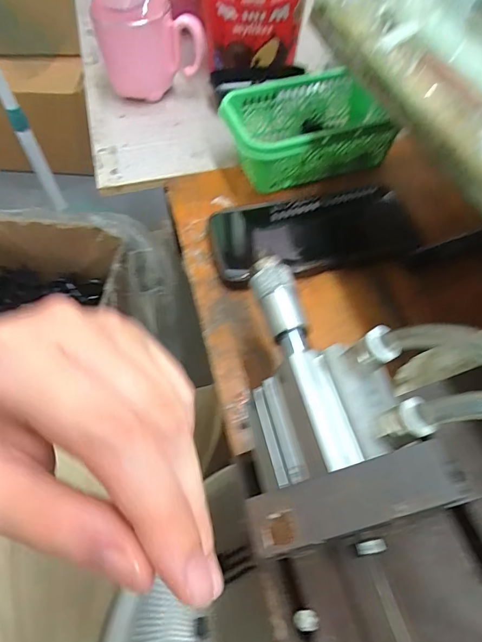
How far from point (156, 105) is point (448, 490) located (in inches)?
18.53

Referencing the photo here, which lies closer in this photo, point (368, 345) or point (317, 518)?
point (317, 518)

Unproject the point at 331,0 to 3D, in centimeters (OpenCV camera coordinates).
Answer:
(6.2, -22.0, 27.7)

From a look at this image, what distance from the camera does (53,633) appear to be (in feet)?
1.074

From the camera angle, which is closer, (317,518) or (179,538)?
(179,538)

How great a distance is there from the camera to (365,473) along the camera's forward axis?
0.456ft

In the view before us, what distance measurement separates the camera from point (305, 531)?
5.35 inches

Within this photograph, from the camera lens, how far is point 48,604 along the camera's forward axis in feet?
1.085

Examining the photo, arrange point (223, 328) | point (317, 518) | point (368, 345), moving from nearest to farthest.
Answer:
point (317, 518) < point (368, 345) < point (223, 328)

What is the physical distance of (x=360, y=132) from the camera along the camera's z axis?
0.343m

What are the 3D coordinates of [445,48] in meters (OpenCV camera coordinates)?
(0.108, -0.144, 0.213)

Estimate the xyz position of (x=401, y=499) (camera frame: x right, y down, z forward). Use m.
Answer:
(0.052, 0.058, 0.132)

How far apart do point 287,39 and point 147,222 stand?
0.391 meters

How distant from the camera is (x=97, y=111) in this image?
450 mm

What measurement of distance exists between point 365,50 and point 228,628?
1.761 ft

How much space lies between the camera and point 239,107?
0.376m

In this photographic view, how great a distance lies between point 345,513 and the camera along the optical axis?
0.442 feet

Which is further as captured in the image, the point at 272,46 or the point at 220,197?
the point at 272,46

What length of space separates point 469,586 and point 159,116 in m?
0.473

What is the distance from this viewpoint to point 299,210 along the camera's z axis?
39.3 centimetres

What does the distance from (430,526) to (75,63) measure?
5.176 feet

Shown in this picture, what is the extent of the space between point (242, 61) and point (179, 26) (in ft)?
0.252

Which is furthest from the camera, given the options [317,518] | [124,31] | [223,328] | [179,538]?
[124,31]
